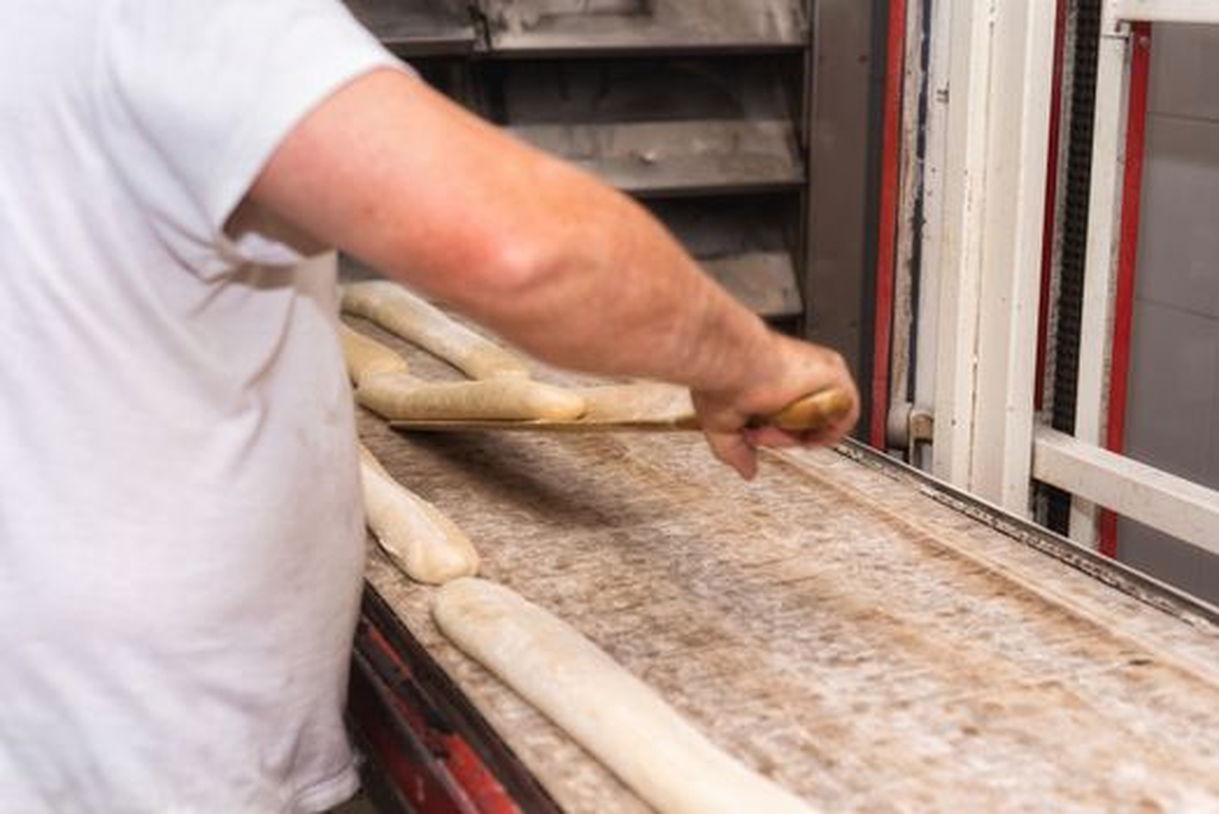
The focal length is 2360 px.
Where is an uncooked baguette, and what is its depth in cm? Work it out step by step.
Location: (466, 398)
Opposite edges: (357, 396), (582, 403)
Size in pixels = sqrt((582 - 357)^2 + (403 - 396)^2) = 225 px
Real size ≈ 25.0 cm
Depth = focal length * real size / size in pixels = 2360 * 25.0 / 225 = 262.2 cm
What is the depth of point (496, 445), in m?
2.690
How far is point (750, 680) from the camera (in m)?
2.075
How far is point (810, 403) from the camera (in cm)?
198.0
